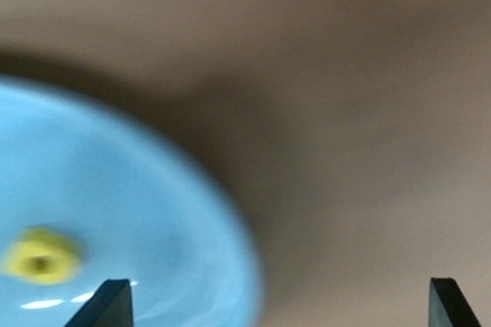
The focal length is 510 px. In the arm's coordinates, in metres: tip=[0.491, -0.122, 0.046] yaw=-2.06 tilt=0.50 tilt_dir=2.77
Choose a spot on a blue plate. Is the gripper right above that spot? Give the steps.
Blue plate: pixel (0, 157)
Spot straight below the gripper: (280, 180)
Offset right in the picture ≈ -0.104 m
Offset up in the picture ≈ 0.024 m
Picture right, in the arm's axes = (cos(yaw), sin(yaw)) = (cos(-2.06), sin(-2.06)) = (-0.470, -0.883)
Picture up, in the arm's axes = (-sin(yaw), cos(yaw)) = (0.883, -0.470)
Move = offset right × picture right + offset up × picture up = -0.104 × (-0.470, -0.883) + 0.024 × (0.883, -0.470) = (0.070, 0.081) m
New position = tip + move = (0.491, -0.122) + (0.070, 0.081) = (0.561, -0.041) m
Length of the move = √(0.070² + 0.081²) = 0.107 m
Lined up (within 0.02 m)? 0.107 ≥ 0.02, so no
